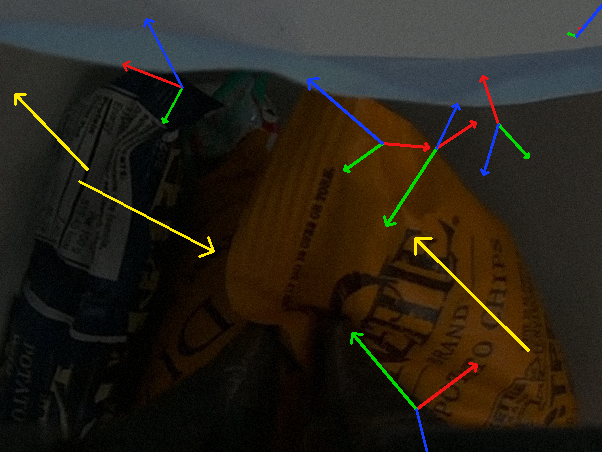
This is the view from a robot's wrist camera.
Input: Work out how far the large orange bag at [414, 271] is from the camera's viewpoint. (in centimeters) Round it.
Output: Depth: 13 centimetres.
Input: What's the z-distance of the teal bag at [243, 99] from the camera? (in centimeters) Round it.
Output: Somewhere near 23 centimetres.
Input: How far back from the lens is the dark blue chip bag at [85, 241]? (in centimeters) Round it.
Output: 16 centimetres, roughly.
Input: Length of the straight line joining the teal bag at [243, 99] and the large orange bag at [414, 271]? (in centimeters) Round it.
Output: Looks like 12 centimetres.
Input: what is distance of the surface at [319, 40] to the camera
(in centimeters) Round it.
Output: The camera is 34 centimetres from the surface at [319, 40].
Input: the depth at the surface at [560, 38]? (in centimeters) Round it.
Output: Roughly 37 centimetres.
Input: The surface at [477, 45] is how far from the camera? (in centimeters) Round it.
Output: It's about 36 centimetres away.
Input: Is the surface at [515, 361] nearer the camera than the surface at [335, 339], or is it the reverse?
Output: The surface at [335, 339] sits closer.
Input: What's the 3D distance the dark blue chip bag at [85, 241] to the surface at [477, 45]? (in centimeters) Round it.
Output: About 28 centimetres.
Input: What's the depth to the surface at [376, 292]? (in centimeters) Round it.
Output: That's 12 centimetres.
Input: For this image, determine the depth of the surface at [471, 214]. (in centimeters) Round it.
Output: Around 14 centimetres.
